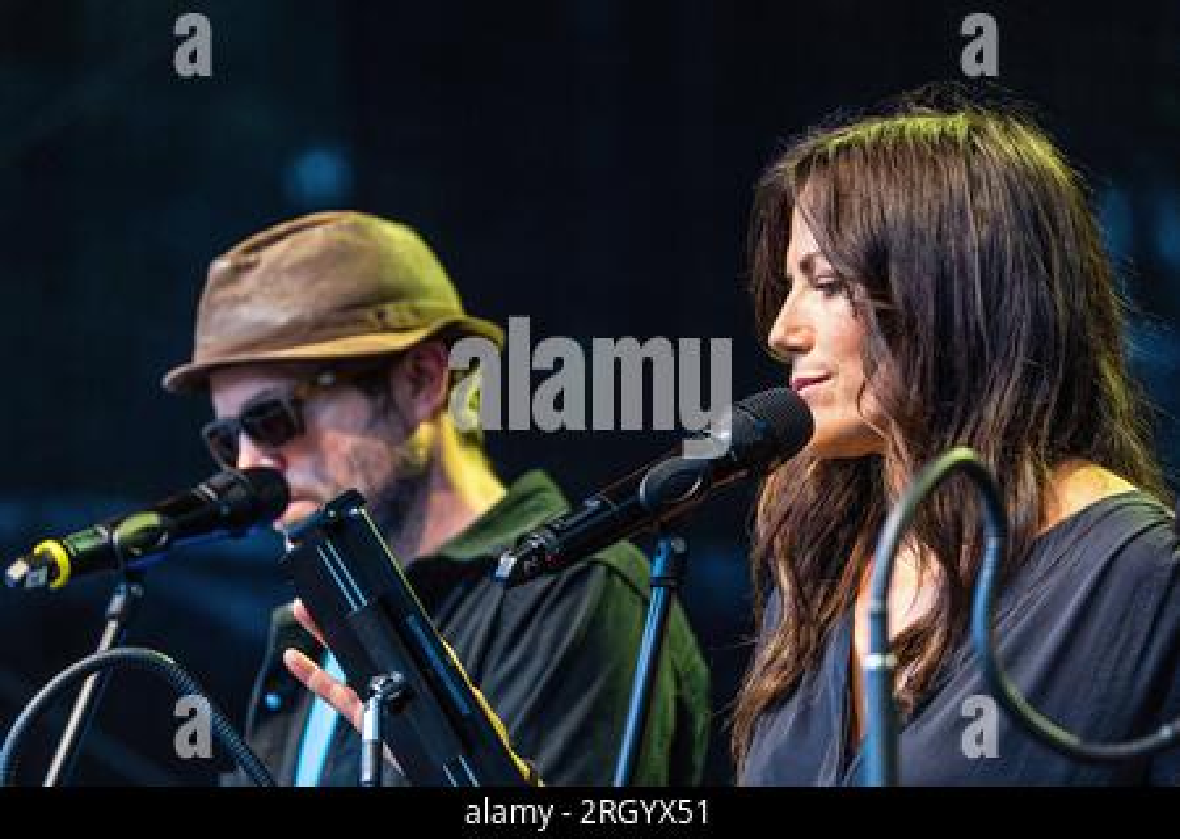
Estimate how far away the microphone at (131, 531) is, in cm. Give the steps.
Edge pixels: (3, 572), (287, 484)
Physical size across the line of sight: about 16.1 cm
Size in pixels = sqrt((287 - 3)^2 + (572 - 484)^2) = 297 px
Focal length: about 9080 px
Distance = focal length * physical size / size in pixels = 9080 * 16.1 / 297 = 492.2 cm
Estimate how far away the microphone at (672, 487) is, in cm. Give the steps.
Edge pixels: (495, 573), (808, 407)
Physical size across the line of sight: about 17.6 cm
Size in pixels = sqrt((808 - 495)^2 + (573 - 407)^2) = 354 px
Distance = focal length * physical size / size in pixels = 9080 * 17.6 / 354 = 451.4 cm
